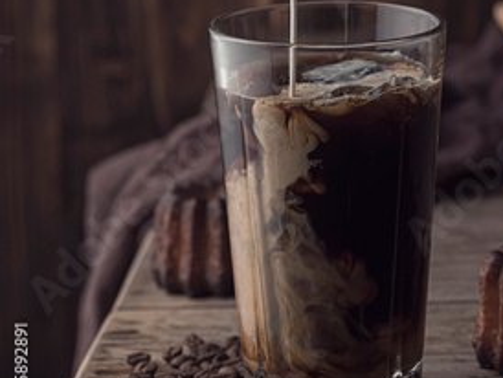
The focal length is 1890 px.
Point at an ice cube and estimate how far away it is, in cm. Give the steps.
Location: (342, 72)
Edges: (303, 77), (382, 66)
Apparent size = sqrt((382 - 303)^2 + (77 - 66)^2) = 80 px
True size: about 2.9 cm
Depth = focal length * true size / apparent size = 1890 * 2.9 / 80 = 68.5 cm
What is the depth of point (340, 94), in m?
0.683
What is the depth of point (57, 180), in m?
1.368
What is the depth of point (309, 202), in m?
0.686
